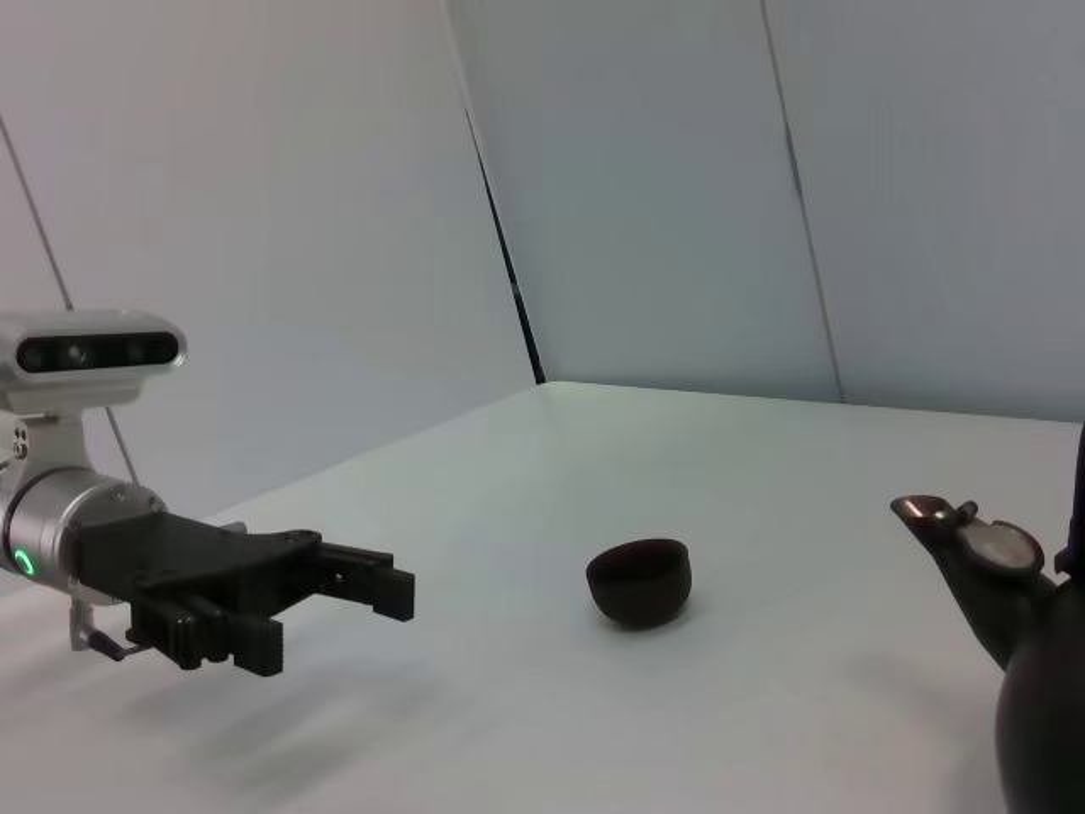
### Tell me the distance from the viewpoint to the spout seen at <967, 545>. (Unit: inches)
12.4 inches

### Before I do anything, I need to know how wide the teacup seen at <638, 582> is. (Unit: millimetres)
49 millimetres

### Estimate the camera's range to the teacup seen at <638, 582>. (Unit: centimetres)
49.5 centimetres

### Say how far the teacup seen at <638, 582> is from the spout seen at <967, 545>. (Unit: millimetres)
204 millimetres

